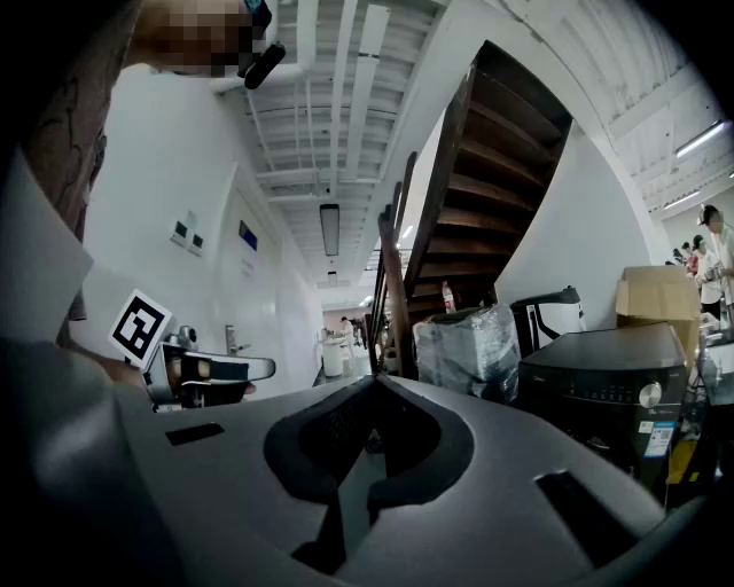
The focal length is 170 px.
### If I'm looking through this camera, how far away is the spot at pixel 457,210, in cm?
129 centimeters

### Locate a wooden staircase with one point.
482,195

### What is the Euclidean distance between the spot at pixel 517,273 and the spot at pixel 325,376, in cm?
392 centimeters

